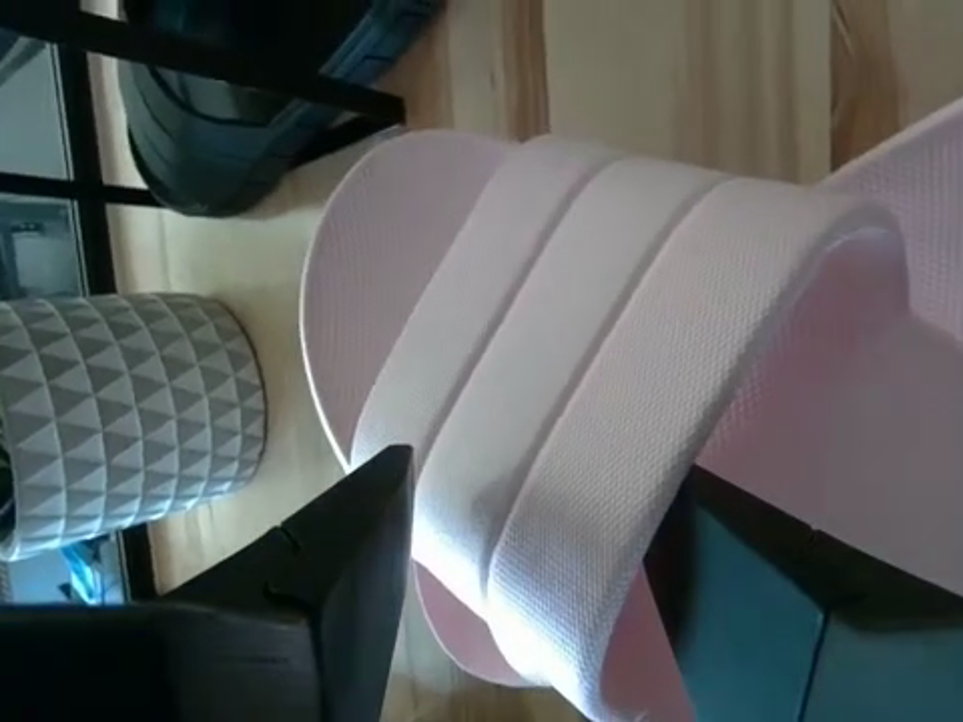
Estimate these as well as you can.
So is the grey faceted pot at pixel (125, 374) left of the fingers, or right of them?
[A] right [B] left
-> B
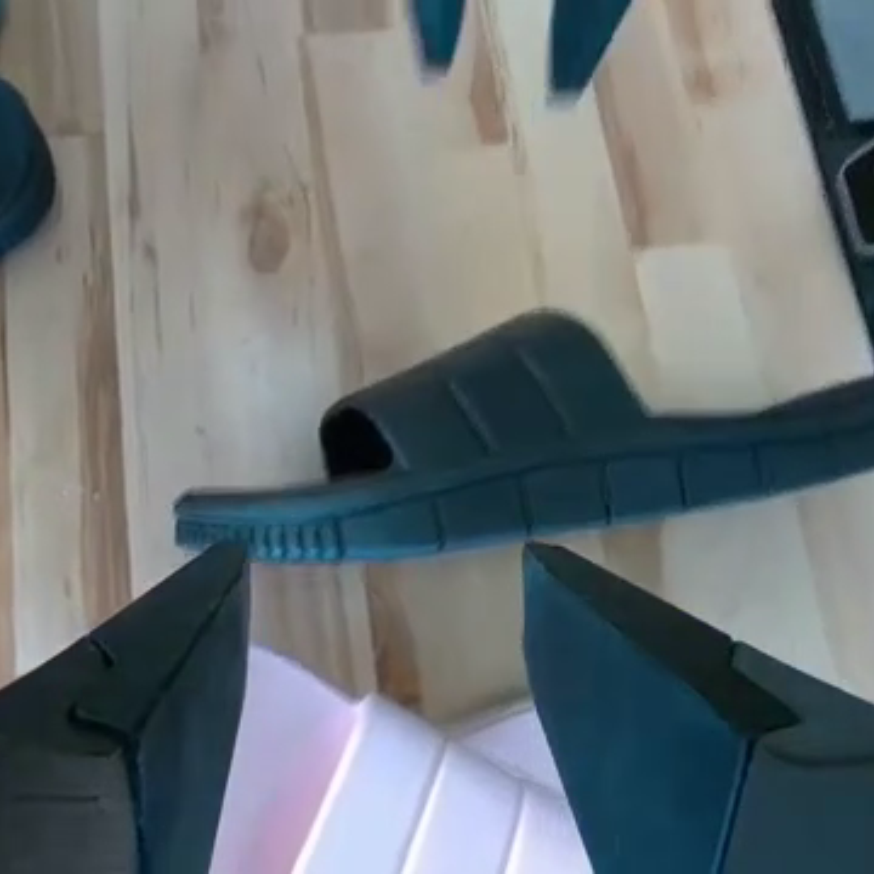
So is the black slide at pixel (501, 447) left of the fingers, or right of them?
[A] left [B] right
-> B
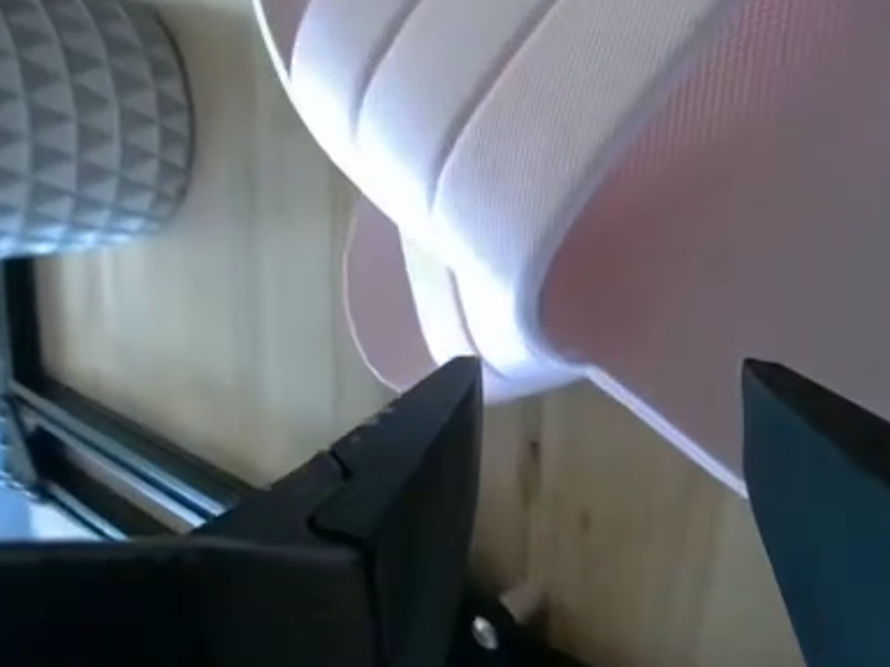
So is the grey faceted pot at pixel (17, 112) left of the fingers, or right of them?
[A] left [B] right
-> A
